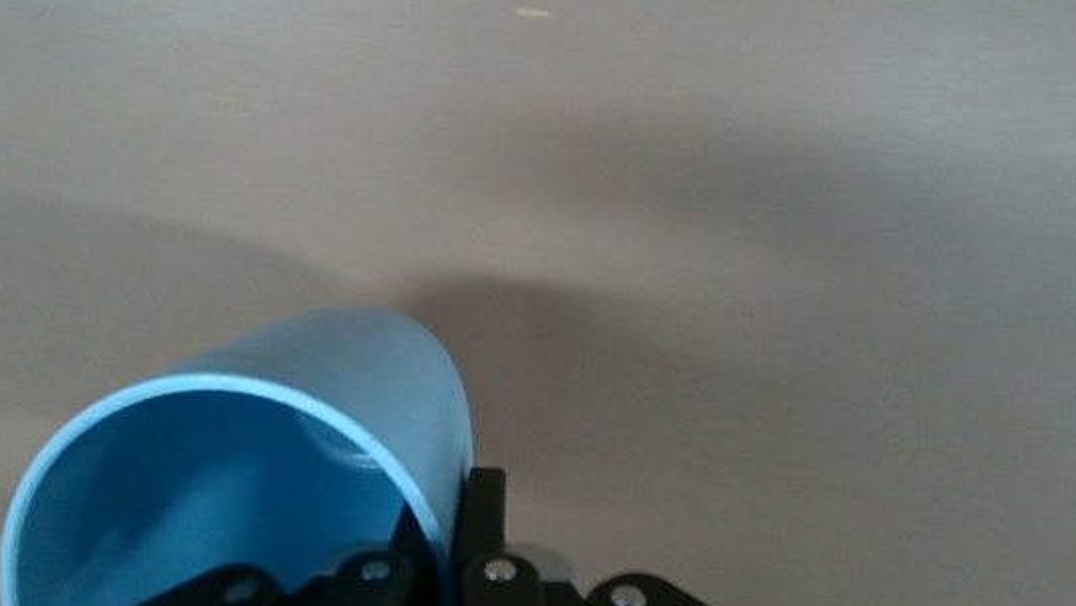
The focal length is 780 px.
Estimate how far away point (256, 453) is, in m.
0.197
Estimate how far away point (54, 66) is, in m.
0.254
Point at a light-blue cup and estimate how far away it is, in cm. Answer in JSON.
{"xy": [281, 451], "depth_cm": 20.6}
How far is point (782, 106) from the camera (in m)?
0.258
